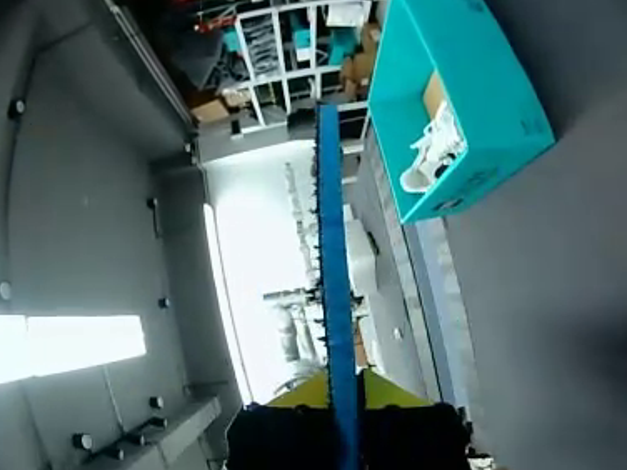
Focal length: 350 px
Checking the spot at pixel [174, 290] against the spot at pixel [422, 312], the farther from the camera turns out to be the spot at pixel [174, 290].
The distance between the lens and the spot at pixel [407, 134] is 0.7 m.
The straight-line distance between the spot at pixel [532, 462] and the spot at pixel [219, 332] is 4.8 m.
The distance from the camera to the spot at pixel [294, 260] comes out to 4.9 m.
